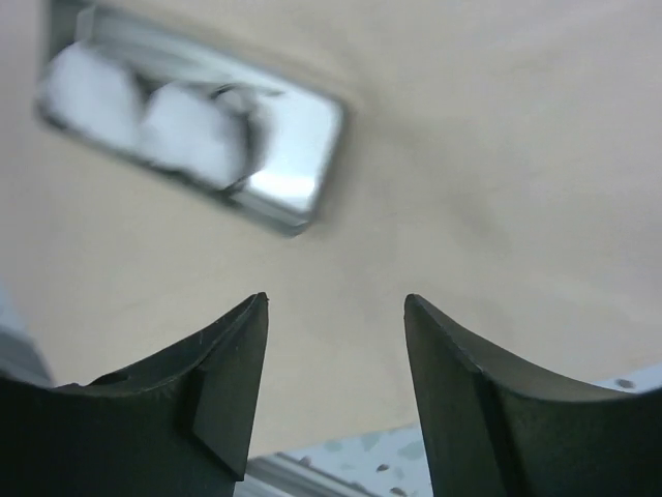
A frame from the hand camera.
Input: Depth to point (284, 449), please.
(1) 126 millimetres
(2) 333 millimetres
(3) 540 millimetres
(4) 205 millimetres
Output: 2
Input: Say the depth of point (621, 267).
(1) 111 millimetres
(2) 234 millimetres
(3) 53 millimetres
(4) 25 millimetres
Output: 2
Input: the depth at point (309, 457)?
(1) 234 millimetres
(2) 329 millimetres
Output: 2
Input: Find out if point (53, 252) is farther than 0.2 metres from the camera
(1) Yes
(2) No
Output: 1
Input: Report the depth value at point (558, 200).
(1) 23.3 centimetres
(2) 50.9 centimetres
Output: 1
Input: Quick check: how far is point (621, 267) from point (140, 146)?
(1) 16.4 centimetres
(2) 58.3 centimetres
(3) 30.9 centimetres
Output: 3
